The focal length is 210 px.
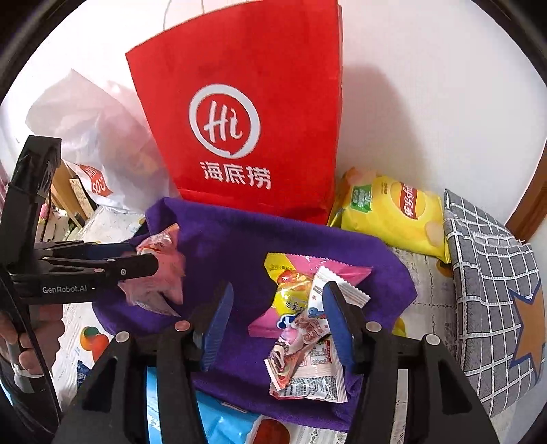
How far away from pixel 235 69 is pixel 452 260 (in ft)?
1.035

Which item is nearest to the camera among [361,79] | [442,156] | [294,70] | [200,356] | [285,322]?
[200,356]

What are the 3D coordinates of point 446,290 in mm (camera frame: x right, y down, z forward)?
(226, 78, 207)

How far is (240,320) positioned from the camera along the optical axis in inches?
8.40

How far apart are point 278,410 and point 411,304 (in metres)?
0.188

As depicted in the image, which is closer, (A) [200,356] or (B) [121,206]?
(A) [200,356]

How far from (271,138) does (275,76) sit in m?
0.062

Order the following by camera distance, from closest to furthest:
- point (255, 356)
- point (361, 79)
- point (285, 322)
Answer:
point (285, 322) < point (255, 356) < point (361, 79)

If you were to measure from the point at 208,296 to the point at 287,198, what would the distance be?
0.148 metres

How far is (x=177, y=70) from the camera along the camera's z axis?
14.3cm

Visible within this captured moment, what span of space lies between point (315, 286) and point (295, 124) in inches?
5.23

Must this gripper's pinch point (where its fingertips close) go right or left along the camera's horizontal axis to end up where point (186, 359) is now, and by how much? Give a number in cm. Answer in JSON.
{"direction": "left", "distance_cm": 3.2}

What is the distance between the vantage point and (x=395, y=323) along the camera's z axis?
19.3cm

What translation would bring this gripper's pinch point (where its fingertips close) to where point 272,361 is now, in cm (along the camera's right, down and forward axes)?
(-0.6, 7.3, 2.6)

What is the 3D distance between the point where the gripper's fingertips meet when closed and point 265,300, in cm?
10.6

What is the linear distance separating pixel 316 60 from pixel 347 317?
0.537 feet

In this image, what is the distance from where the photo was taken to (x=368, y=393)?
0.042m

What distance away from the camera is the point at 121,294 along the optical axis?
0.226 metres

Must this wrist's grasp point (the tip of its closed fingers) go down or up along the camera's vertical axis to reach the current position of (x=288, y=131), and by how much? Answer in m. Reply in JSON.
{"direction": "up", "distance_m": 0.127}

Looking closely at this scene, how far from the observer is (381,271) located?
206mm

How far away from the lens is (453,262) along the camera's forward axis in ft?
0.631

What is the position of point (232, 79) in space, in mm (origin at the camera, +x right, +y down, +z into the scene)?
(-40, -133, 144)

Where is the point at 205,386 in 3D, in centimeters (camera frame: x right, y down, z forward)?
(-6.3, 13.6, 14.1)

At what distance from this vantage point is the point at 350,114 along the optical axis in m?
0.257

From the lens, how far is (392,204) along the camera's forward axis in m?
0.249

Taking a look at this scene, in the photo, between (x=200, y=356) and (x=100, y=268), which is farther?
(x=100, y=268)

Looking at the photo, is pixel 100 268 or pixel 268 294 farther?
pixel 268 294
